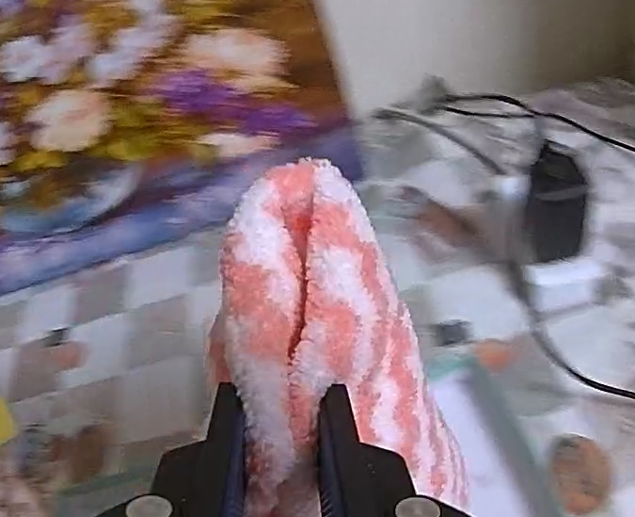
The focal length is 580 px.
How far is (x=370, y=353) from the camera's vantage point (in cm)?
12.2

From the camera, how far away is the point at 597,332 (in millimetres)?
369

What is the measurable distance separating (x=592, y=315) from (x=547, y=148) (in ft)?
0.417

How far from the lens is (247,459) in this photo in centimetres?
11.1

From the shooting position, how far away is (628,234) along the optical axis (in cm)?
41.9

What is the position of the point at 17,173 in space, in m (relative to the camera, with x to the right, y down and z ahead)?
(-0.285, -0.080, 0.494)

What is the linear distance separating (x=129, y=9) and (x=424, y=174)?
29.9 cm

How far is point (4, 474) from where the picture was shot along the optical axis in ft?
1.230

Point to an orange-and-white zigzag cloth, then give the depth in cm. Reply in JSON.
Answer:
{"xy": [321, 300], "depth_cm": 12.2}

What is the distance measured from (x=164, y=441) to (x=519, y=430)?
0.243m

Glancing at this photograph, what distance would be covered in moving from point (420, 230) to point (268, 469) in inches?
14.94

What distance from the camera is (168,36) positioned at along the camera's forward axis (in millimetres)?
452

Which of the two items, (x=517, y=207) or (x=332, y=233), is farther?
(x=517, y=207)

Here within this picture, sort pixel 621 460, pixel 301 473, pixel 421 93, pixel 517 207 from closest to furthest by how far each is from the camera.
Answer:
pixel 301 473 < pixel 621 460 < pixel 517 207 < pixel 421 93

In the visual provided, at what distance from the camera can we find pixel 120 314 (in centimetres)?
49.3

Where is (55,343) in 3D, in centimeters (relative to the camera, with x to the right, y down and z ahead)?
(-23.8, 7.9, 48.7)

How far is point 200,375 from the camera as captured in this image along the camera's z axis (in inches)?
16.72

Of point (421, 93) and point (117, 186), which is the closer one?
point (117, 186)
